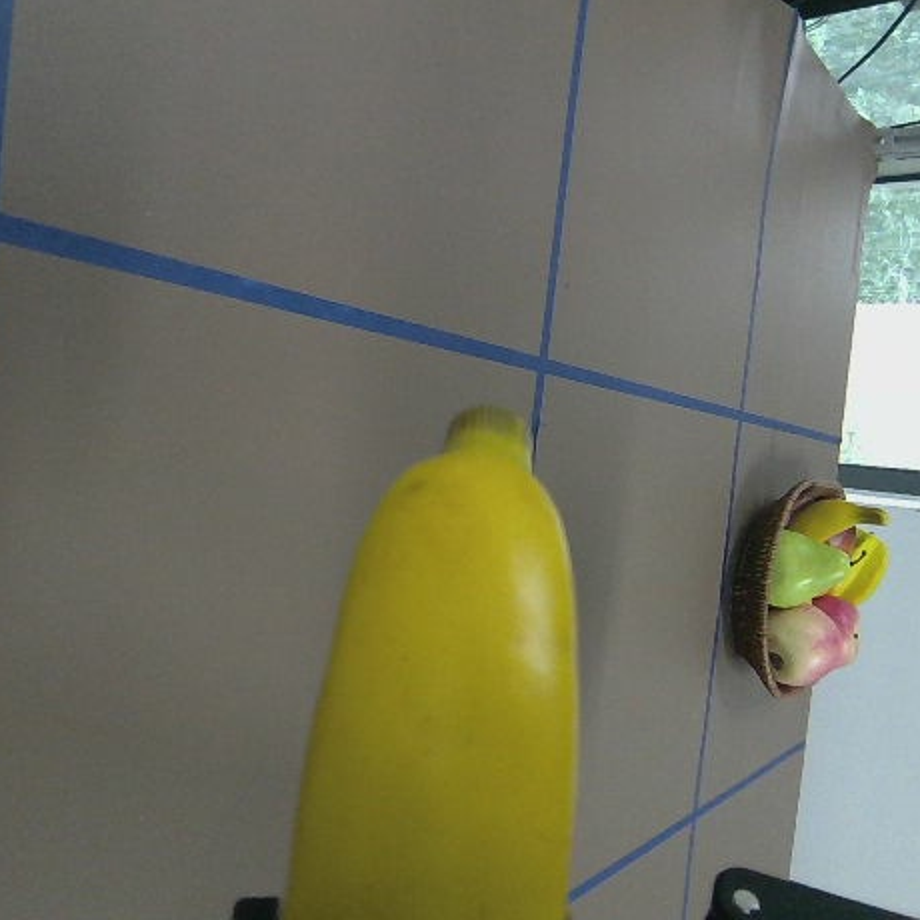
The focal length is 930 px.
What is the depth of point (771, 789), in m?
1.110
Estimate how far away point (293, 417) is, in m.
0.441
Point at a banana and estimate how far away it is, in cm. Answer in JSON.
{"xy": [437, 815], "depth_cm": 11.0}
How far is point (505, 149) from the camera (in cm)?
55.4
